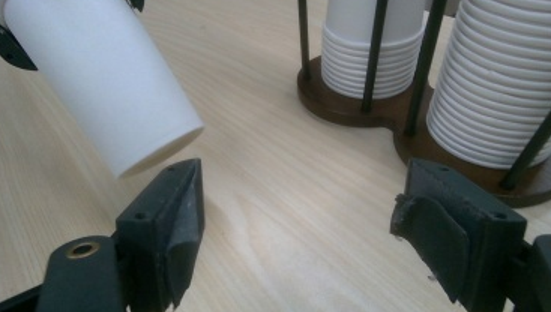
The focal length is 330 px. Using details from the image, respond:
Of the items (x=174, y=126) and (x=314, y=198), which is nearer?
(x=174, y=126)

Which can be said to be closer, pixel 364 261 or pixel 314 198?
pixel 364 261

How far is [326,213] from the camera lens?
0.190 metres

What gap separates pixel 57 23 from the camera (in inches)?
5.42

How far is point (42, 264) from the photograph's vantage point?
18.0cm

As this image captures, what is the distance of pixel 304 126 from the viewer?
250mm

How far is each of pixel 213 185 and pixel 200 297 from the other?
0.242 feet

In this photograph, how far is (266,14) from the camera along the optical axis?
1.393ft

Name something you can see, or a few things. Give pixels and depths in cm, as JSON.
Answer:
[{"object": "cup", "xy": [99, 68], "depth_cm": 14.3}]

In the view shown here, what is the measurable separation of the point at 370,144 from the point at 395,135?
1.8cm

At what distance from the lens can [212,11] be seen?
0.448 m

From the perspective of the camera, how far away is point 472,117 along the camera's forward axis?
0.180 m

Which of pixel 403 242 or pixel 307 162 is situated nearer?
pixel 403 242

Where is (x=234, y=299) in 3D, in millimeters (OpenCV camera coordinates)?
(-20, 70, 158)

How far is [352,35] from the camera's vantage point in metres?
0.223

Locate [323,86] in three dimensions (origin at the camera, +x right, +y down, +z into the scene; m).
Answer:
(0.039, -0.057, 0.268)

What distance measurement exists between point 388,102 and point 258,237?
0.463ft

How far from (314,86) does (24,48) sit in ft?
0.624
